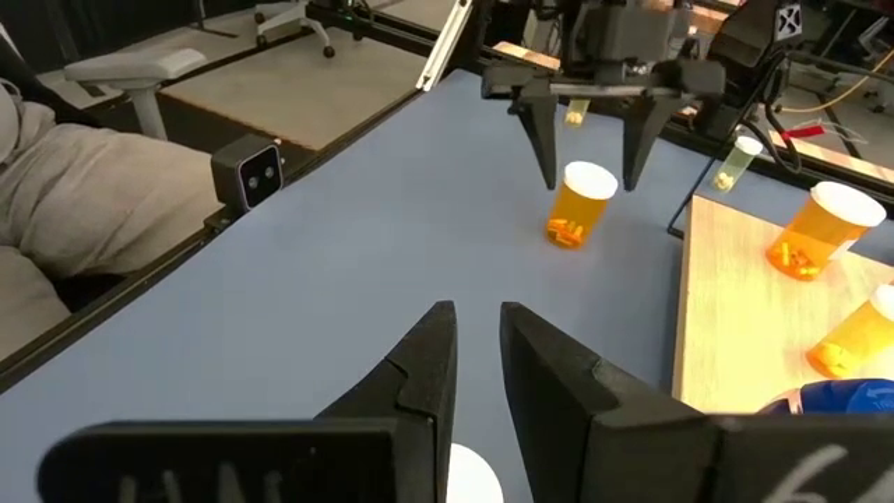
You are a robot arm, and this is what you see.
**how wide would u say the small white cap at (591, 180) is
(A) 44 mm
(B) 22 mm**
A

**Tell me the distance from the viewpoint to the small white cap at (591, 180).
(A) 178 mm
(B) 371 mm
(C) 774 mm**
B

